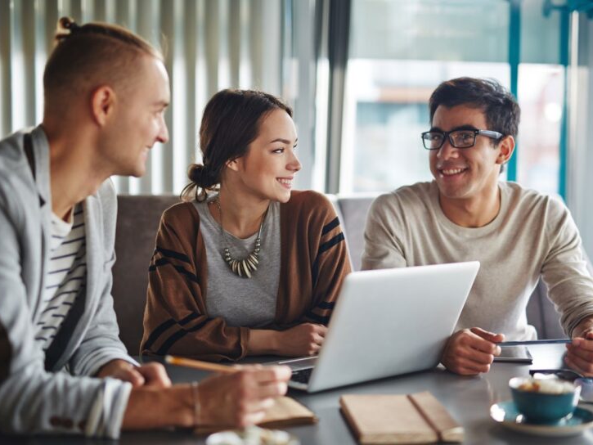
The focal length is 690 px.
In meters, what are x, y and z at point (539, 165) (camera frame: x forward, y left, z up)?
(3.65, -1.28, 0.30)

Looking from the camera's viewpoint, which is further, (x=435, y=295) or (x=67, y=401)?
(x=435, y=295)

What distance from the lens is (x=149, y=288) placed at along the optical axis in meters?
1.65

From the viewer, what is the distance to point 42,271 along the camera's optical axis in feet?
3.68

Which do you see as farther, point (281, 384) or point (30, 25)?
point (30, 25)

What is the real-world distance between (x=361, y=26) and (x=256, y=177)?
6.48ft

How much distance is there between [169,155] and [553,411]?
2.75m

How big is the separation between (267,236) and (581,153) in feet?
7.89

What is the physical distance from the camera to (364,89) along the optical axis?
356 centimetres

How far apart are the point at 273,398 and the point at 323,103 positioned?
2565 mm

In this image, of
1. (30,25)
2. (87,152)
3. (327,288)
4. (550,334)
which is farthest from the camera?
(30,25)

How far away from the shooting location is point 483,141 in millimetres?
1935

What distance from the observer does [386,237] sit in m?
1.93

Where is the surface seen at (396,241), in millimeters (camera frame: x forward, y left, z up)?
(1936, -279, -54)

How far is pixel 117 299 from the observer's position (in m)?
2.38

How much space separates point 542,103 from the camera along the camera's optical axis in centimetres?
362

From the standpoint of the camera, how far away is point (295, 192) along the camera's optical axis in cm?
193

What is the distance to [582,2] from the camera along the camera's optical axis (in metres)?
3.42

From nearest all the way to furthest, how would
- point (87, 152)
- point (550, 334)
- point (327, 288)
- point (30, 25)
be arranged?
1. point (87, 152)
2. point (327, 288)
3. point (550, 334)
4. point (30, 25)

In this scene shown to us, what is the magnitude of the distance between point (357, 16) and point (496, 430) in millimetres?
2834

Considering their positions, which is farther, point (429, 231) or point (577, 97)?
point (577, 97)

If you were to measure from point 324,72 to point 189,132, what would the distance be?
2.42 ft

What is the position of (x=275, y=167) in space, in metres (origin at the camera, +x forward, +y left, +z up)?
(1.81, 0.06, 0.14)
